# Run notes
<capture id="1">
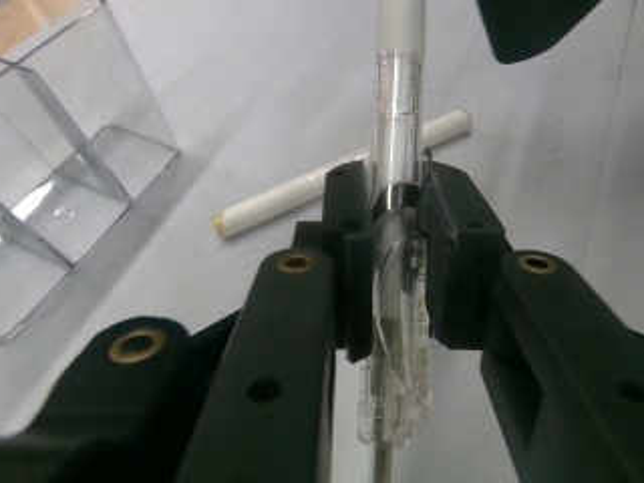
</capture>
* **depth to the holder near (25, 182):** 17.9 centimetres
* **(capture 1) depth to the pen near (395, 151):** 9.3 centimetres
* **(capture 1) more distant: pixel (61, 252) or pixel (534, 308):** pixel (61, 252)
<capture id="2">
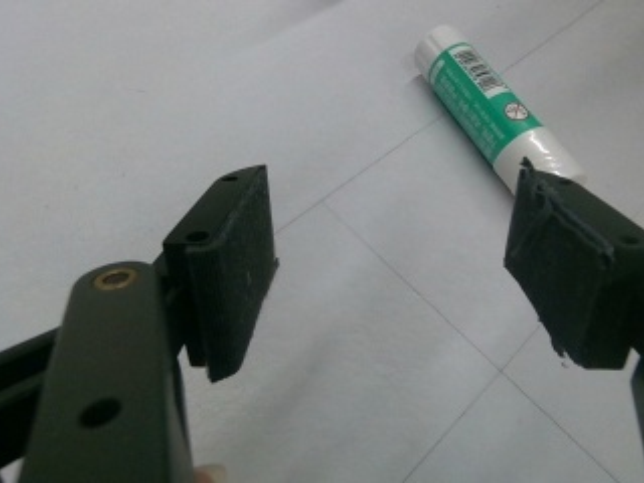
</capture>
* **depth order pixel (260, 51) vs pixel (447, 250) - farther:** pixel (260, 51)
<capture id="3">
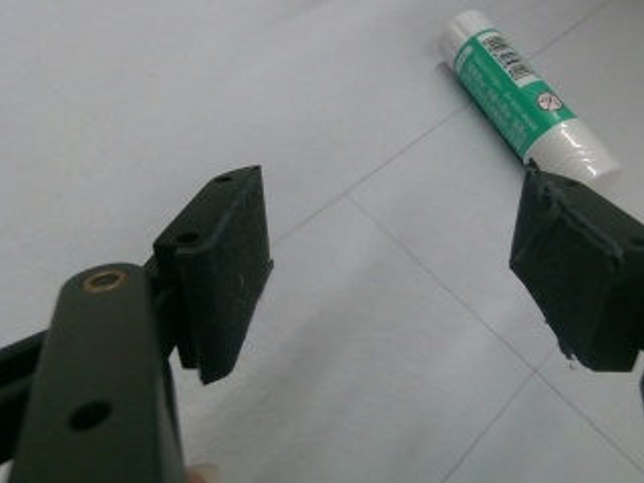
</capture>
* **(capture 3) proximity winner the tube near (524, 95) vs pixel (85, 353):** pixel (85, 353)
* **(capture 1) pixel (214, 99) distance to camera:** 27.6 centimetres
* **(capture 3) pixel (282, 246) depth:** 15.9 centimetres
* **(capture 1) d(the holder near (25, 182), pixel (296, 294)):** 15.7 centimetres
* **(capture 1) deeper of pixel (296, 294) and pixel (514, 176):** pixel (514, 176)
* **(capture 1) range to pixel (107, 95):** 19.8 centimetres
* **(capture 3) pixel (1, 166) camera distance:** 17.7 centimetres
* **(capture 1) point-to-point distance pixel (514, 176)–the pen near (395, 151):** 15.1 centimetres
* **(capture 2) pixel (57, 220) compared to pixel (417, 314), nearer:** pixel (417, 314)
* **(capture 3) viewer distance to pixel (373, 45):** 21.2 centimetres
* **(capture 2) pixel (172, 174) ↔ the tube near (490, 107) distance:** 13.3 centimetres
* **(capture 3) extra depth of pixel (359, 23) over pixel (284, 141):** 3.7 centimetres
